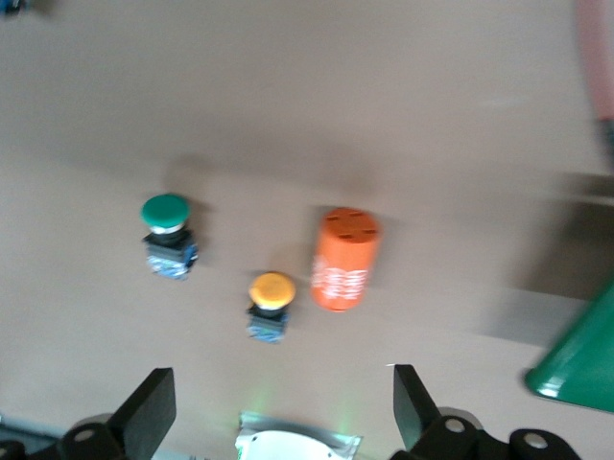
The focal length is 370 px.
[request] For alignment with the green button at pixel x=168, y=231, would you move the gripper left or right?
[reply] left
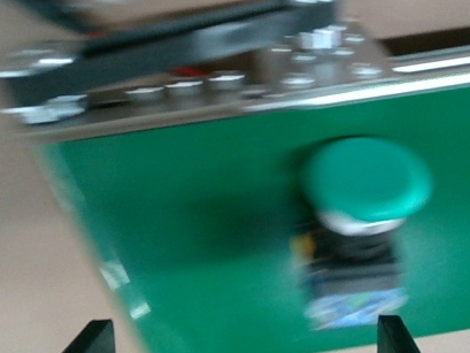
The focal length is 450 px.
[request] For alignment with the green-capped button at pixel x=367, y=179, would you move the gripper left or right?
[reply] right
